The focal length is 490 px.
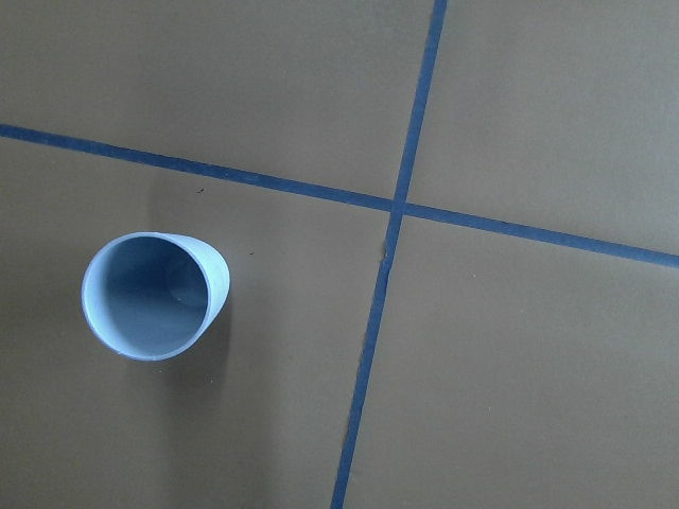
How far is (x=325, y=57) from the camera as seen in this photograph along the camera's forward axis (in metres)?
0.390

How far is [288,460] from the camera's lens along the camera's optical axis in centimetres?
41.2

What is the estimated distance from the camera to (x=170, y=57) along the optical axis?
38.9cm

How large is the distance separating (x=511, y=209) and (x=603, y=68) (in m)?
0.133

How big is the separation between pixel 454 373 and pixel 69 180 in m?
0.351

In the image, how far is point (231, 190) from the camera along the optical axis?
15.60 inches

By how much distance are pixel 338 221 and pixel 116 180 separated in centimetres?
18.2

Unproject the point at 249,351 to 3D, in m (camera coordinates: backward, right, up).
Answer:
(-0.406, -0.075, -0.082)

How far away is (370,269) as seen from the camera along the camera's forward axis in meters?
0.402

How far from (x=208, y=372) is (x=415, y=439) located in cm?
18.2

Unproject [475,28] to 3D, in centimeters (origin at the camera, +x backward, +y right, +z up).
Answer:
(-38.9, 10.7, 17.8)

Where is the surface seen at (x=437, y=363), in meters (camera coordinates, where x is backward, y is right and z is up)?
(-0.408, 0.080, -0.092)

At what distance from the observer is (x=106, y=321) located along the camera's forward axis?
310 mm

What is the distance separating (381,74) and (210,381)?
0.286 m

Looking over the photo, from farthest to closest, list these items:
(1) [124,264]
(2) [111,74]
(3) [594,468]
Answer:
(3) [594,468]
(2) [111,74]
(1) [124,264]

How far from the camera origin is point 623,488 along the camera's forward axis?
0.415 metres

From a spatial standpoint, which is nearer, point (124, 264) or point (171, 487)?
point (124, 264)

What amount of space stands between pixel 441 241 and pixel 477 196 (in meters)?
0.046

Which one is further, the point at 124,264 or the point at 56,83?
the point at 56,83

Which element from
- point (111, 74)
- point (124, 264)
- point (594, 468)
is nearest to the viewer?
point (124, 264)

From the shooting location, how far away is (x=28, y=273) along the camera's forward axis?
399 mm

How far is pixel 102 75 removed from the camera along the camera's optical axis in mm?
389

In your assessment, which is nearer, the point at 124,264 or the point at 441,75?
the point at 124,264
